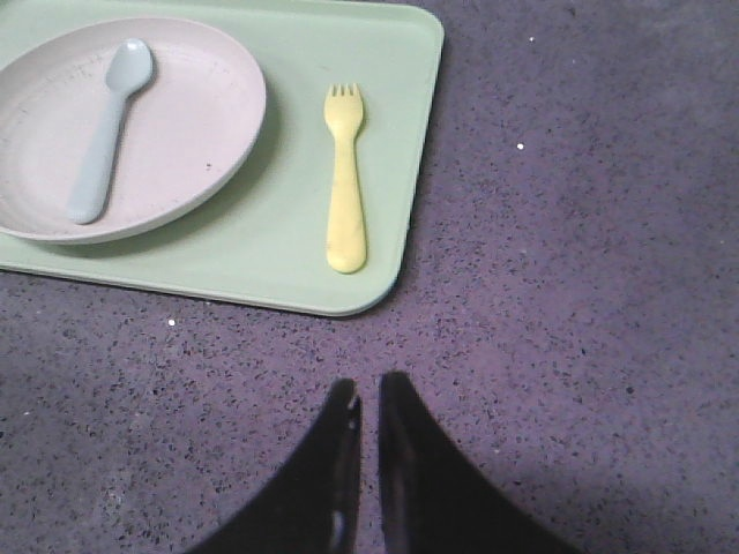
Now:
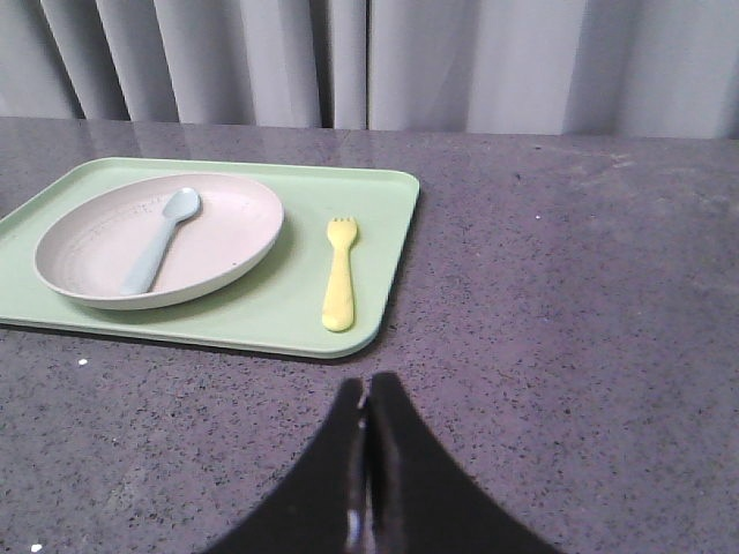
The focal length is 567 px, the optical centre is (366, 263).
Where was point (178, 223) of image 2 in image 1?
[129, 97]
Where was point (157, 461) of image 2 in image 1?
[143, 457]
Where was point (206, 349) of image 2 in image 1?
[185, 297]
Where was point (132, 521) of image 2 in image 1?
[122, 540]
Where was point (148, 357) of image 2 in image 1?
[116, 306]
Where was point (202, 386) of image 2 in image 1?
[186, 350]
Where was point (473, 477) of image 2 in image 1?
[518, 483]
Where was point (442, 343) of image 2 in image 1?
[477, 287]
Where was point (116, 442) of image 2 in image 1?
[91, 431]
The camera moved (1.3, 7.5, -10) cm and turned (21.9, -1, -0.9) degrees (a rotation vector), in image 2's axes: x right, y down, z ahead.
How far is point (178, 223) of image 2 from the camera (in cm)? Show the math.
Same point in image 1: (129, 97)
Lens distortion: small
Corrected for the turn = (129, 97) rotated by (-21.9, 1, 0.9) degrees = (150, 315)
Disparity in y = 315 - 223 = 92 px
Pixels from centre = 315 - 263 = 52 px
Depth = (focal length * move down - pixels from centre * move ahead) / disparity = (567 * 7.5 - 52 * (-10)) / 92 = (4252.5 - (-520)) / 92 = 4772.5 / 92 = 51.9 cm
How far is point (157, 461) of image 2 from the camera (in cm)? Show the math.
Same point in image 1: (143, 457)
Lens distortion: small
Corrected for the turn = (143, 457) rotated by (-21.9, 1, 0.9) degrees = (95, 744)
Disparity in y = 744 - 461 = 283 px
Pixels from centre = 744 - 263 = 481 px
Depth = (focal length * move down - pixels from centre * move ahead) / disparity = (567 * 7.5 - 481 * (-10)) / 283 = (4252.5 - (-4810)) / 283 = 9062.5 / 283 = 32.0 cm
